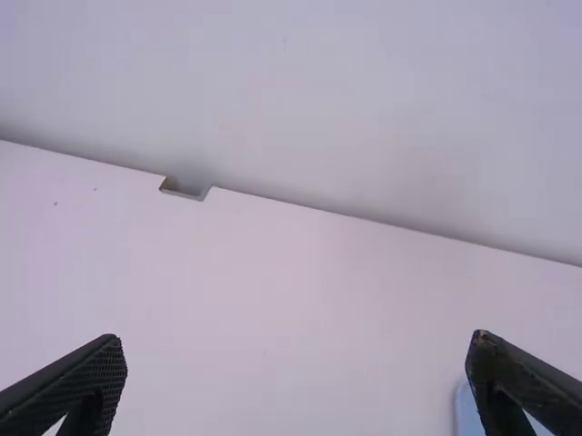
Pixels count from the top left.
1. Give me the direct distance from the spot at (243, 219) to the spot at (49, 173).
A. 18.9 inches
B. 10.9 inches
C. 32.7 inches
B. 10.9 inches
2. Give me the direct distance from the spot at (351, 199) to the spot at (257, 193).
A. 16.1 inches
B. 9.2 inches
C. 5.3 inches
C. 5.3 inches
3. Give me the direct distance from the spot at (132, 278) to the spot at (89, 422).
A. 27.9 inches
B. 6.2 inches
C. 59.3 inches
D. 13.2 inches
D. 13.2 inches
4. Camera-to-spot at (351, 199) range?
A. 9.5 inches
B. 4.8 inches
C. 19.2 inches
D. 2.4 inches
C. 19.2 inches
